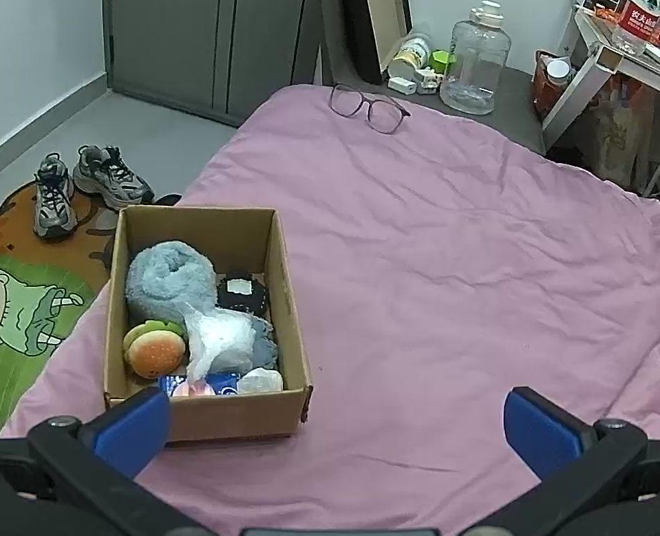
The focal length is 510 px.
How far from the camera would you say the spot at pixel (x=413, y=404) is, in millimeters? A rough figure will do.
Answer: around 476 mm
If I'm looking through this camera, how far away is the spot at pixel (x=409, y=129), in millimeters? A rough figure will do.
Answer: around 814 mm
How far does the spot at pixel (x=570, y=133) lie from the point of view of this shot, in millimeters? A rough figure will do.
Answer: around 1285 mm
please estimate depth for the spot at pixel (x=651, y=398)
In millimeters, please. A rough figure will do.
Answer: around 495 mm
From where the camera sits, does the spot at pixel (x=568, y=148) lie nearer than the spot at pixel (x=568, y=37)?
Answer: no
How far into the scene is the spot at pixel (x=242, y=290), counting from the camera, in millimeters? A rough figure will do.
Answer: around 512 mm
